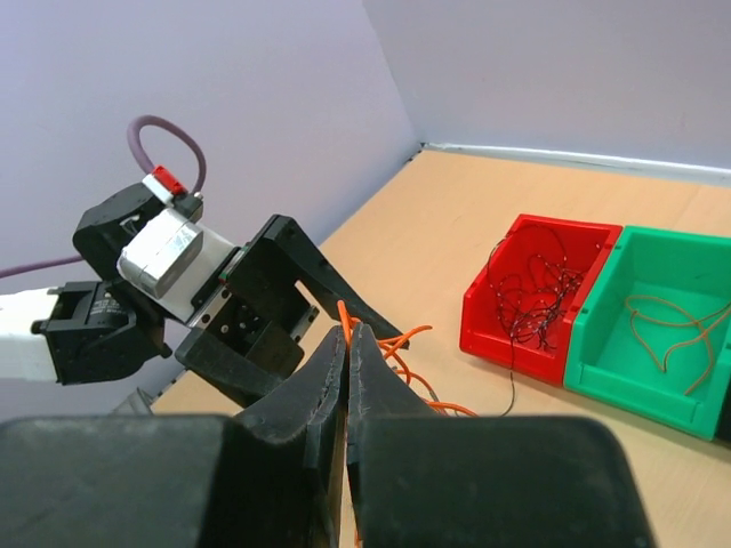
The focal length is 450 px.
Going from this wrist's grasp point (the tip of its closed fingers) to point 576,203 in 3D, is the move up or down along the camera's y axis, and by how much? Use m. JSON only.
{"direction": "up", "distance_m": 0.124}

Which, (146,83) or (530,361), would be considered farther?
(146,83)

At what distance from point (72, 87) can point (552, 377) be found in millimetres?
687

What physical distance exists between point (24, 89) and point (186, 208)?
1.624 feet

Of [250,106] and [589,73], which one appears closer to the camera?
[589,73]

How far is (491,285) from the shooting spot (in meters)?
0.515

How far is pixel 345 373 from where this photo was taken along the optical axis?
0.104 metres

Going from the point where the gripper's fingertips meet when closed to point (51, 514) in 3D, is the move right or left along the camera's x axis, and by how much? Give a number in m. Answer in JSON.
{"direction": "left", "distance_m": 0.016}

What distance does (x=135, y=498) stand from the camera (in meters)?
0.030

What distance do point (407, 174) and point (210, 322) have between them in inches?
26.78

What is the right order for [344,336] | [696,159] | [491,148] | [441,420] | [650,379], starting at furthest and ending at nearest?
1. [491,148]
2. [696,159]
3. [650,379]
4. [344,336]
5. [441,420]

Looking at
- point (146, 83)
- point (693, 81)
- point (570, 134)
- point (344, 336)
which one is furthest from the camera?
point (570, 134)

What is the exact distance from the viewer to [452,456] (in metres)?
0.032

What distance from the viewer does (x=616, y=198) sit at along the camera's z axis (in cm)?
61.7

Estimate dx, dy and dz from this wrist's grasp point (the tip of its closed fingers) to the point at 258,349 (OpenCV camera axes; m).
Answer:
(-0.069, 0.030, 0.157)

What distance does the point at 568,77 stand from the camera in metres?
0.640

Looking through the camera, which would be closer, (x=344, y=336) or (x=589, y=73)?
(x=344, y=336)

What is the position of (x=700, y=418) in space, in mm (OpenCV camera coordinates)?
(266, 113, 357)

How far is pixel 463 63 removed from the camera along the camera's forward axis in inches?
29.76

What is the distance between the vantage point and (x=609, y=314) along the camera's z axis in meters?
0.460

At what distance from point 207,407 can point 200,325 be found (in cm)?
44.6

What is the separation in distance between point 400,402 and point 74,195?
0.699 meters

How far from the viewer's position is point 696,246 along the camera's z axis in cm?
43.2

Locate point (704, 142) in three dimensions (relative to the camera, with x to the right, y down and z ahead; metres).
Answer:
(0.432, -0.174, 0.572)

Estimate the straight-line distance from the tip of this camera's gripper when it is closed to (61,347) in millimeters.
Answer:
288

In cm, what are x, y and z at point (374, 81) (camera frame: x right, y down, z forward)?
(1.2, -38.1, 87.6)

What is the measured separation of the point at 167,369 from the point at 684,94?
866 mm
